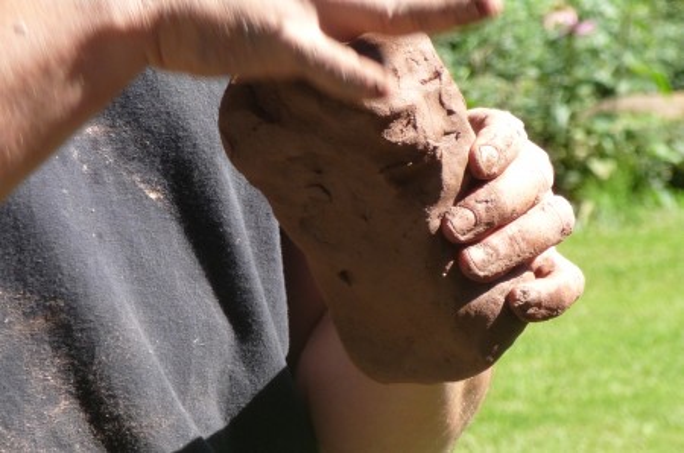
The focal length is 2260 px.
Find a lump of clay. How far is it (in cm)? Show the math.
Pixel: (376, 212)
Opposite edges: (303, 84), (458, 379)
Apparent size = sqrt((458 - 303)^2 + (379 - 84)^2) = 333 px
Real size ≈ 13.0 cm
Depth = focal length * real size / apparent size = 2260 * 13.0 / 333 = 88.2 cm
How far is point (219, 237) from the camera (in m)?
0.97
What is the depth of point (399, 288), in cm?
91.0
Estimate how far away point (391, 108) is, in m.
0.84
